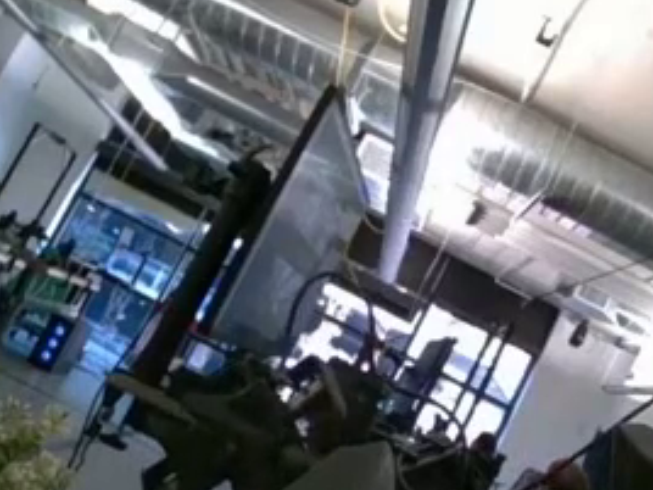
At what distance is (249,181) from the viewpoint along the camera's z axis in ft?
4.511

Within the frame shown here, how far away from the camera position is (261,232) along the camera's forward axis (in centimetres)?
133.2

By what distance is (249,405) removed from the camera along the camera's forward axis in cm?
59.2

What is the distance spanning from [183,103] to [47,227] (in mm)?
1088

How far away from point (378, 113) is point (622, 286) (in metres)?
1.861

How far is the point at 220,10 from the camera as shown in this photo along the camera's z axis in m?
3.920

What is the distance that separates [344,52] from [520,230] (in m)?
1.633

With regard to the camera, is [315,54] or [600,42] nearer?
[600,42]

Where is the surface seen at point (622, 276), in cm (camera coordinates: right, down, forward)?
(175.8, 18.3, 450.7)

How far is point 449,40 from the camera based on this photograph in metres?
2.512

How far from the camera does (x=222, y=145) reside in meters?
5.049

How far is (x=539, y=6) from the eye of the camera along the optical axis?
3016mm

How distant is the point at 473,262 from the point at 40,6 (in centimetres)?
283.0

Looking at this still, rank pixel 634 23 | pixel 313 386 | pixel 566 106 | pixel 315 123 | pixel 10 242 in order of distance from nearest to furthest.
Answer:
pixel 313 386 → pixel 315 123 → pixel 634 23 → pixel 566 106 → pixel 10 242

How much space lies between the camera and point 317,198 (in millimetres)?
1517

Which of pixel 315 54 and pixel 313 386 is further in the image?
pixel 315 54

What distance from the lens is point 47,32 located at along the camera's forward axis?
15.517ft

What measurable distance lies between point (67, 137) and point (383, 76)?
2113 mm

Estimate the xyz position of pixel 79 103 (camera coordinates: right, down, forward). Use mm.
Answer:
(-1428, -817, 4931)

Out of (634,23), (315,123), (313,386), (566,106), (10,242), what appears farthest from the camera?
(10,242)

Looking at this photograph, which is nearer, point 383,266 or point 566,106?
point 566,106

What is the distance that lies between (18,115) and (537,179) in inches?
116.73

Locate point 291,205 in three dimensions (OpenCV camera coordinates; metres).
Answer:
(-0.056, -0.065, 1.399)
